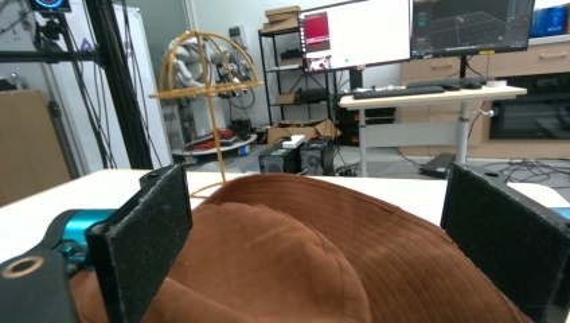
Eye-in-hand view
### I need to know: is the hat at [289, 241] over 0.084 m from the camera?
yep

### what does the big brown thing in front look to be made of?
It looks like soft fabric, with a ribbed texture on part of it.

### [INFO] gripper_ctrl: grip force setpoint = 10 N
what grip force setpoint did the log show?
The log shows a grip force setpoint of 10 N.

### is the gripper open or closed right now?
The gripper is open, with its two black jaws wide apart.

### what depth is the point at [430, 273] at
0.21 m

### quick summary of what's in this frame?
A brown fabric item sits on a white table between two black gripper jaws, with a lab behind it that has monitors on a desk, shelving, cables and a wire-frame stand.

